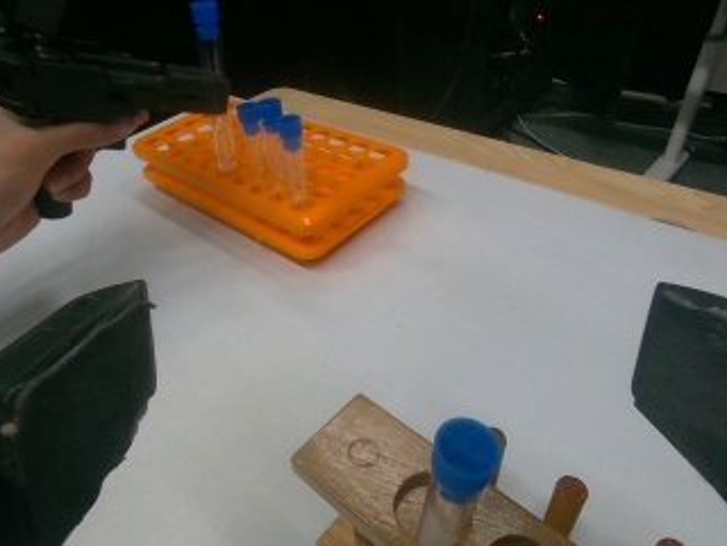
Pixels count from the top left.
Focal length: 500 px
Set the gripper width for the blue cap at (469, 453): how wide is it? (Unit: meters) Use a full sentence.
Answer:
A gripper closing on the blue cap at (469, 453) needs an opening of about 0.018 m.
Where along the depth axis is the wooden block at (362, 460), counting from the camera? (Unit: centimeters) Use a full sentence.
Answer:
The distance from the camera to the wooden block at (362, 460) is 16.1 cm.
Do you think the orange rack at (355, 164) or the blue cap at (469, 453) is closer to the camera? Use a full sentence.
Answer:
Of the two, the orange rack at (355, 164) and the blue cap at (469, 453), the one nearest the camera is the blue cap.
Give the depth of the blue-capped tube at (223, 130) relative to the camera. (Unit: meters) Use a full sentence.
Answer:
Seen from the camera, the blue-capped tube at (223, 130) lies at a depth of 0.369 m.
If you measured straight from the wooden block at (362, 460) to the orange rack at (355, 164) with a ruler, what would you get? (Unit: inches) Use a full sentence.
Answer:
The orange rack at (355, 164) lies at a distance from the wooden block at (362, 460) of about 10.8 in.
